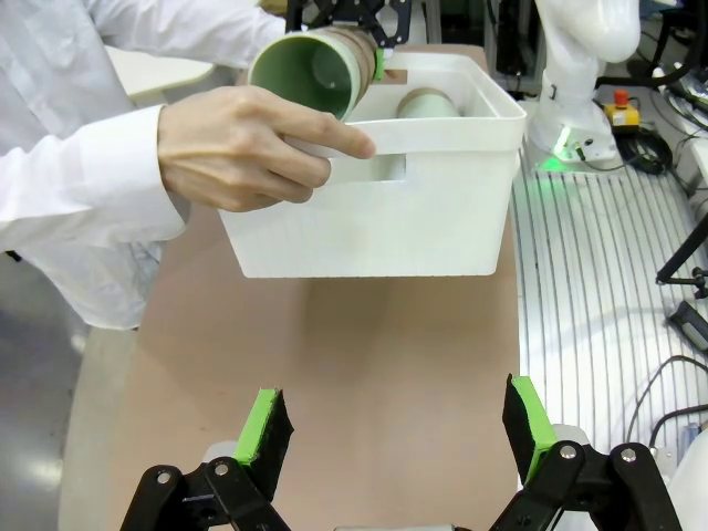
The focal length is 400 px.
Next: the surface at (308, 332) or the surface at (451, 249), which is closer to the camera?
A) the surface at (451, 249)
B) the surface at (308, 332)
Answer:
A
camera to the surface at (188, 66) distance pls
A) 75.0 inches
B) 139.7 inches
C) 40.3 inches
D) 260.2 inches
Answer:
C
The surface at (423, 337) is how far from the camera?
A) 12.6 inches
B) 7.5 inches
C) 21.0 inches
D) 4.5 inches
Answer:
C
